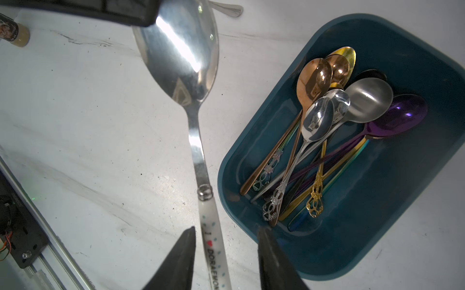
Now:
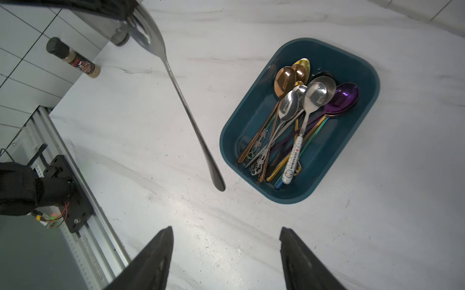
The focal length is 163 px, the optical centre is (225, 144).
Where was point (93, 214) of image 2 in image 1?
[48, 244]
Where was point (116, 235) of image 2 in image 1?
[83, 271]
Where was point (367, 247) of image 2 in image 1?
out of view
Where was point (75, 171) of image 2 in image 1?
[15, 187]
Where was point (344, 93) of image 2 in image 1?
[404, 111]
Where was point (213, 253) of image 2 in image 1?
out of view
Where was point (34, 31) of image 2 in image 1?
out of view
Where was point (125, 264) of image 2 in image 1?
out of view
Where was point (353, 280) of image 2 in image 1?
out of view
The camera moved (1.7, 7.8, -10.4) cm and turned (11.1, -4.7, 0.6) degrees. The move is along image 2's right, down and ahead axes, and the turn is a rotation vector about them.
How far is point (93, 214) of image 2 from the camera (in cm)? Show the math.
Same point in image 1: (48, 244)
Lens distortion: small, but non-square pixels can throw off triangulation
Estimated depth ≈ 39.1 cm
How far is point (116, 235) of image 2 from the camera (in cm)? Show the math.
Same point in image 1: (83, 271)
Lens distortion: small, but non-square pixels can throw off triangulation
Estimated depth ≈ 36.6 cm
